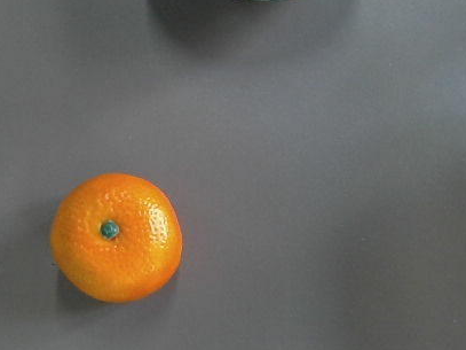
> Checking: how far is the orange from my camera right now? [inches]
10.7 inches
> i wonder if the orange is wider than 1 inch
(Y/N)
Y
